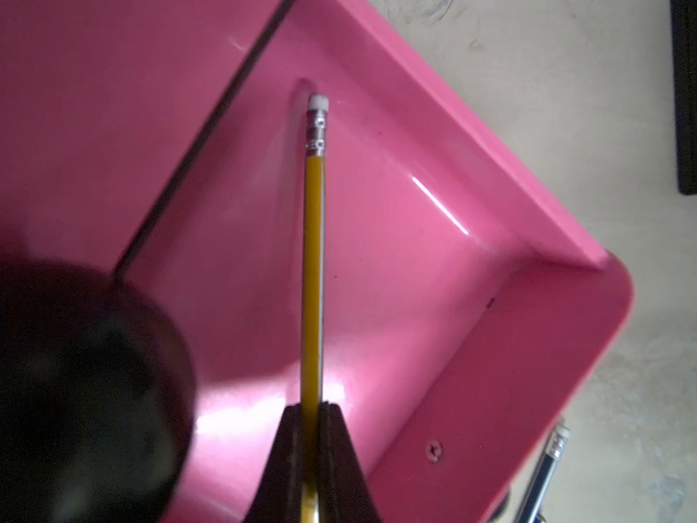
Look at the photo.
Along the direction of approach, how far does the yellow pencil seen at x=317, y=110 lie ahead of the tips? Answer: Approx. 0.037 meters
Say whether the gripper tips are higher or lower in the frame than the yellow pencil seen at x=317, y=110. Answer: Lower
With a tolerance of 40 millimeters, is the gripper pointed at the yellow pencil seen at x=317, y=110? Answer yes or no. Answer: No
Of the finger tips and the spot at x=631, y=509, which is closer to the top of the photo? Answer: The finger tips
